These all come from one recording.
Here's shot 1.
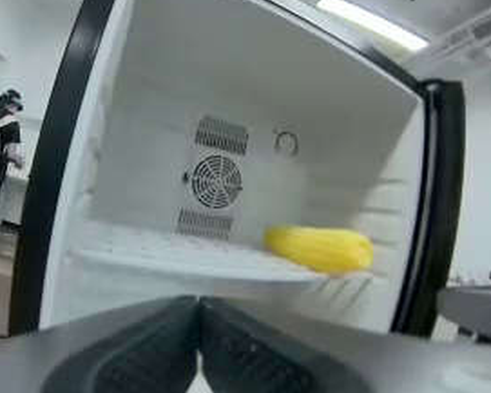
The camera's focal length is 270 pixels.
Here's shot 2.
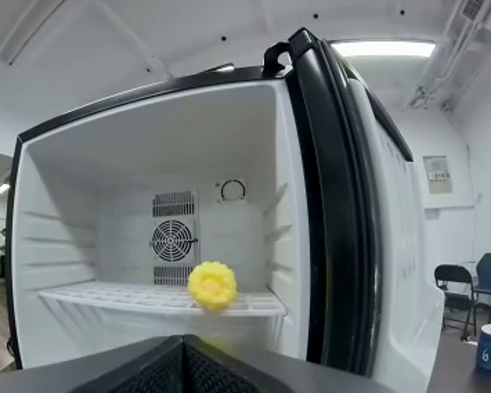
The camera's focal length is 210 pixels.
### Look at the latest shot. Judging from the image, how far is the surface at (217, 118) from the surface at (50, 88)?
349.9 cm.

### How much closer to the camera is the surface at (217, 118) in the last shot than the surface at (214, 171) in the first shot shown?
16.0 cm.

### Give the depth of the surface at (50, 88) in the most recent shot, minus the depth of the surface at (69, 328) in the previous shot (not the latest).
194.7 cm.

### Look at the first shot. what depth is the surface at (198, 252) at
30.9 cm.

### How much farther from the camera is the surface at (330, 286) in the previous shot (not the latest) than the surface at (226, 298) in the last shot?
23.2 cm.

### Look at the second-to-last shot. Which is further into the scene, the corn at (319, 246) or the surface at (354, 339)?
The corn at (319, 246).

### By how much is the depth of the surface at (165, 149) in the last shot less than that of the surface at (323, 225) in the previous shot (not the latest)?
13.7 cm.

